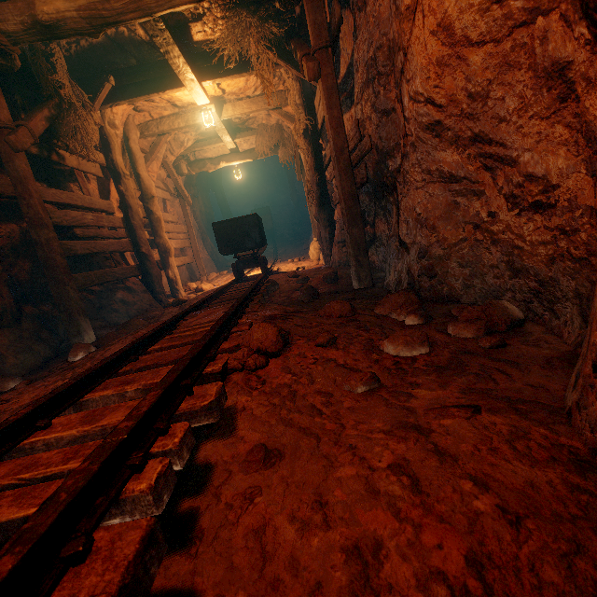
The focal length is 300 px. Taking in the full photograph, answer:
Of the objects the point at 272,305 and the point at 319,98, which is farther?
the point at 319,98

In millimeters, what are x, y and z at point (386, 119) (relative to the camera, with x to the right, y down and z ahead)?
(984, -1994, 3332)

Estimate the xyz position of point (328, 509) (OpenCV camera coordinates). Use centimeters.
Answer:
(9, 66, 93)

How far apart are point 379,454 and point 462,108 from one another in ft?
7.77

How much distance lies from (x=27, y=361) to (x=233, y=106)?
6855mm

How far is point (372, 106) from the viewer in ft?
11.6

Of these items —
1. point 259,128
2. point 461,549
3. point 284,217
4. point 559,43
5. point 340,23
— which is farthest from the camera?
point 284,217

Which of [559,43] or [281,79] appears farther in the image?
[281,79]

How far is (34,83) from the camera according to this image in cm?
442

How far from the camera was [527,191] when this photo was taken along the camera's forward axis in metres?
1.84

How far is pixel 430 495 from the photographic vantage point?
0.85 metres

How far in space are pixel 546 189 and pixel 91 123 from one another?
21.2 feet

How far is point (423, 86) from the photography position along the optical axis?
2299 mm

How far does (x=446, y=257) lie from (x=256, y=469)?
2341 mm

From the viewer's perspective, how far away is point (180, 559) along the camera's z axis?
34.9 inches

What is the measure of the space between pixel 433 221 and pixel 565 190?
4.17 feet

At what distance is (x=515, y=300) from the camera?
7.06 feet

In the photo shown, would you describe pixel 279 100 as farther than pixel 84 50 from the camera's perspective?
Yes

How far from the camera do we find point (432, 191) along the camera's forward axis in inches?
112

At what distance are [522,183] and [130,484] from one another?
2.50 meters

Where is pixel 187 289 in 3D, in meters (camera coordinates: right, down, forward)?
(-3.12, -0.25, 8.37)

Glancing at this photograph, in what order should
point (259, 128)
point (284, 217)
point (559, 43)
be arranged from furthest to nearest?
point (284, 217), point (259, 128), point (559, 43)

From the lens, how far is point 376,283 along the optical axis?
445 centimetres
